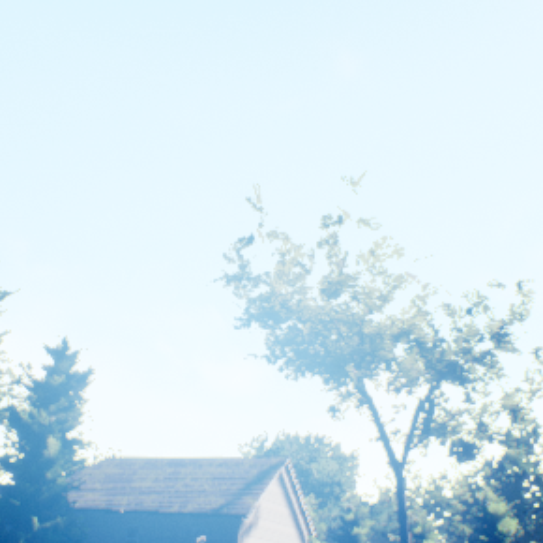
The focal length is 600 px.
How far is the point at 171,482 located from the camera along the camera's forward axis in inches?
1544

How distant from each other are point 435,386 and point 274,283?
12.3 meters

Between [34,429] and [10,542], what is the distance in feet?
15.3

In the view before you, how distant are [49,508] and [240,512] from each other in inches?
494

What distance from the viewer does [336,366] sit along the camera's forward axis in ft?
116

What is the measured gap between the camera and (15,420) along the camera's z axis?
25.4 m

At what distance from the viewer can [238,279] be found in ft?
109

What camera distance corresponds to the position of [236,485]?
36828mm

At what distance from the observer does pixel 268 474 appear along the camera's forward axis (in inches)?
1476

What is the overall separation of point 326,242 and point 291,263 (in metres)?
5.36

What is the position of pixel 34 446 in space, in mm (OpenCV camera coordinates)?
(-10861, 8178, 25920)

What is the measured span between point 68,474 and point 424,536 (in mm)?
32431

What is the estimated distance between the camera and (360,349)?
1157 inches

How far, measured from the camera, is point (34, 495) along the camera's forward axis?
2410 cm

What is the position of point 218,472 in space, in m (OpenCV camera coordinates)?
(-3.72, 13.92, 39.20)

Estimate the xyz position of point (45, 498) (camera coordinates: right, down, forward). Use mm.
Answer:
(-9626, 9830, 23963)

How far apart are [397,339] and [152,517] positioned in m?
18.7

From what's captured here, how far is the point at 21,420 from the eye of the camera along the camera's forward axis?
25.4 m
